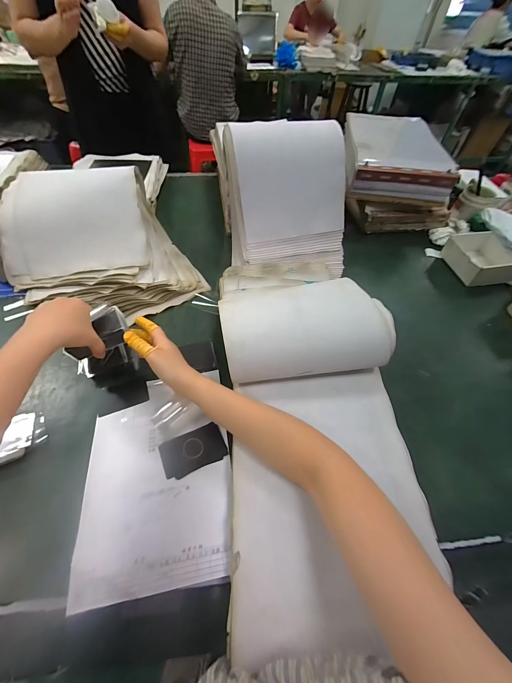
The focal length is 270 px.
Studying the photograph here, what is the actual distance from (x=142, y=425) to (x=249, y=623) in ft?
0.955

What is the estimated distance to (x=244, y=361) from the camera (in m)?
0.415

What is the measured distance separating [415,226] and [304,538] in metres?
0.821

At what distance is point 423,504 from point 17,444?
1.891ft

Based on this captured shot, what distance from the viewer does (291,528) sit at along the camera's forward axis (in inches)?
13.05

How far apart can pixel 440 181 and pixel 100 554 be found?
1008mm

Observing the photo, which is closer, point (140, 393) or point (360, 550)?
point (360, 550)

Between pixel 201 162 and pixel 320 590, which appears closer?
pixel 320 590

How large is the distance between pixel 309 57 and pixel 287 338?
257.7 centimetres

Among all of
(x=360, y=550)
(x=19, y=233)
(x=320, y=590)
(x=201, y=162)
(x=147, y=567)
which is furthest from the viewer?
(x=201, y=162)

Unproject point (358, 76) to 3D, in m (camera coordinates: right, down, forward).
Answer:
(0.754, -1.942, 1.981)

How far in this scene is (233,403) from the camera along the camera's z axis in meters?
0.386

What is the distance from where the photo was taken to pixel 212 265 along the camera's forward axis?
700 millimetres

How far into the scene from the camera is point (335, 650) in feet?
0.873

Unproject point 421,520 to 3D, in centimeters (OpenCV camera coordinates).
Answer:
(20.8, 22.4, 33.9)

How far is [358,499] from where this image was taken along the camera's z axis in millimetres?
277

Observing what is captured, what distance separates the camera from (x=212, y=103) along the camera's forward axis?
1767 millimetres

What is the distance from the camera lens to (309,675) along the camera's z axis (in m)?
0.224

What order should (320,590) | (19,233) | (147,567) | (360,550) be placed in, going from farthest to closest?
(19,233), (147,567), (320,590), (360,550)

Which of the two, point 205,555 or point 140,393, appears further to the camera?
point 140,393

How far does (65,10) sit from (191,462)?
1.152m

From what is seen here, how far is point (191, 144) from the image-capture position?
1.974 metres

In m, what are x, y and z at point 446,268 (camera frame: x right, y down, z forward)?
(0.496, -0.191, 0.703)
